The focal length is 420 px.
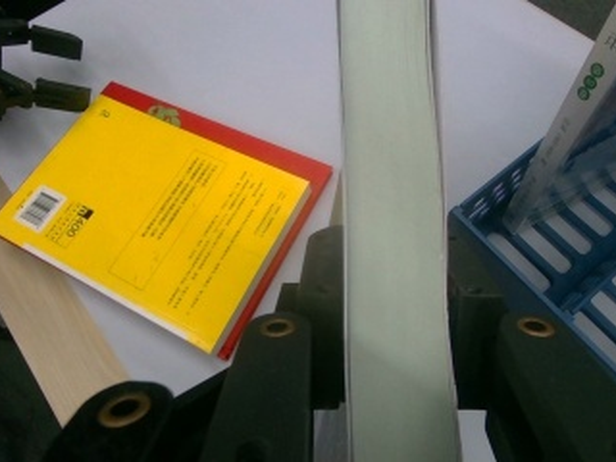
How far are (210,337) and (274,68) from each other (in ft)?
0.873

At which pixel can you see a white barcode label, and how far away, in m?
[41, 206], 0.356 m

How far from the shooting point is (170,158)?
0.357 meters

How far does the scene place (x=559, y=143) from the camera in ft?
0.727

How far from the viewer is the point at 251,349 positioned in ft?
0.221

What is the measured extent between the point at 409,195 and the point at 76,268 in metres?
0.323

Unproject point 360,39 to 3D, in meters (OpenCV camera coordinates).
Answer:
(0.010, -0.037, 0.080)

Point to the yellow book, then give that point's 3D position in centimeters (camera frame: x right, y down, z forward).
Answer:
[151, 218], at (-12.2, -1.0, 33.8)

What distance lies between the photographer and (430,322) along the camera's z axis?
68 mm

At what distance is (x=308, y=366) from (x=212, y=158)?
31.0 cm

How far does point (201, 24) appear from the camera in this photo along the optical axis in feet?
1.490

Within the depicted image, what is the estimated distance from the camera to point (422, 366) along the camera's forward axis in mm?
67

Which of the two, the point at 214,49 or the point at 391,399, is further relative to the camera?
the point at 214,49

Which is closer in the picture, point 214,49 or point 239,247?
point 239,247

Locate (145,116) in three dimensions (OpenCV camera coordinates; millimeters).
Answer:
(-141, -100, 378)

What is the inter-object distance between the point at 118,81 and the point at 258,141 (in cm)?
17.4

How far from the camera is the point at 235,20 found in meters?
0.450

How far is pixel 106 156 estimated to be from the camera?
36.6cm
